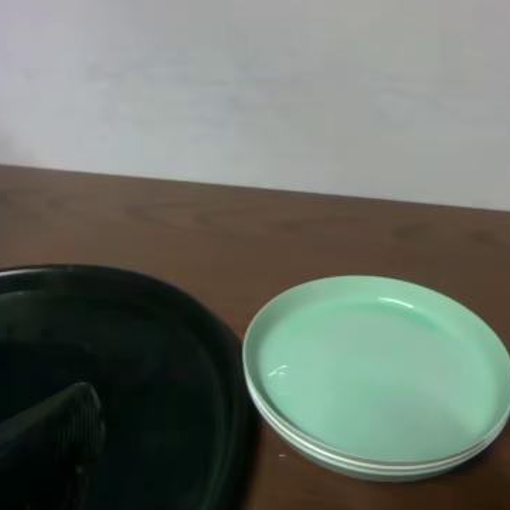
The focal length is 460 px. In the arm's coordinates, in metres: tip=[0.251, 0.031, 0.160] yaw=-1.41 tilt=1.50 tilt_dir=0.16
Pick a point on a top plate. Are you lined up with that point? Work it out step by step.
Top plate: at (378, 367)
Where the gripper would land if lowered vertically: below the image
Gap right in the image: about 0.043 m
Gap up in the image: about 0.189 m
Image right, in the arm's axes = (cos(yaw), sin(yaw)) = (cos(-1.41), sin(-1.41)) = (0.160, -0.987)
Image up, in the arm's axes = (-sin(yaw), cos(yaw)) = (0.987, 0.160)
Move = gap right * image right + gap up * image up = 0.043 * (0.160, -0.987) + 0.189 * (0.987, 0.160) = (0.193, -0.012) m
Goal = tip + move = (0.251, 0.031) + (0.193, -0.012) = (0.444, 0.019) m
Distance to move = sqrt(0.193^2 + (-0.012)^2) = 0.193 m
Lined up (within 0.02 m)? 0.193 >= 0.02, so no
